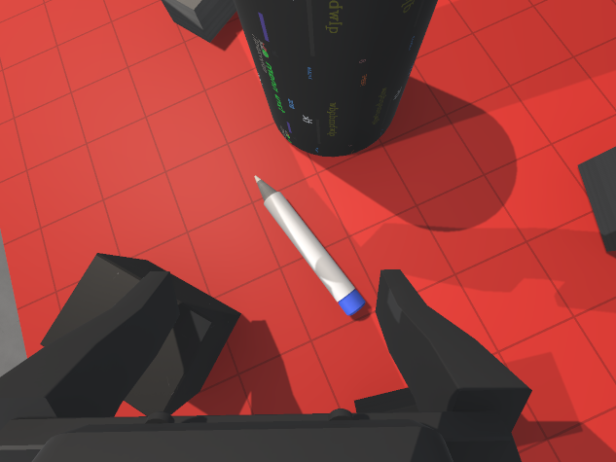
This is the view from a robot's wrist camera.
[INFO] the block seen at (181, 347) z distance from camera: 11.3 cm.
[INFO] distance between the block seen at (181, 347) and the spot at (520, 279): 16.2 cm.
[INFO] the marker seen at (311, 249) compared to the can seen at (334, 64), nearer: The can.
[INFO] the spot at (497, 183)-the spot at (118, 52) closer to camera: The spot at (497, 183).
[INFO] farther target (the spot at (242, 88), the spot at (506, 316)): The spot at (242, 88).
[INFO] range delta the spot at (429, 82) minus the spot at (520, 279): 2.5 cm.
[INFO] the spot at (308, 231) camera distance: 14.7 cm.
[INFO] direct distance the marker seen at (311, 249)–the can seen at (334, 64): 8.1 cm.
